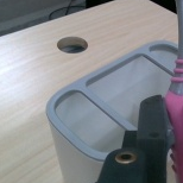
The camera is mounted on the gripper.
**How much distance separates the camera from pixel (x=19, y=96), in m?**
0.363 m

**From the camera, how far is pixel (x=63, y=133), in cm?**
17.9 cm

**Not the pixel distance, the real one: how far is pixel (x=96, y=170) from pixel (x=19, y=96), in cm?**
21.5 cm

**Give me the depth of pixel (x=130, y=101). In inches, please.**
11.4 in

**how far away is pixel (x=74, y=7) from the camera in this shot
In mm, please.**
2032 mm

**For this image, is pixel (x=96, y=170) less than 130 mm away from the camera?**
nope

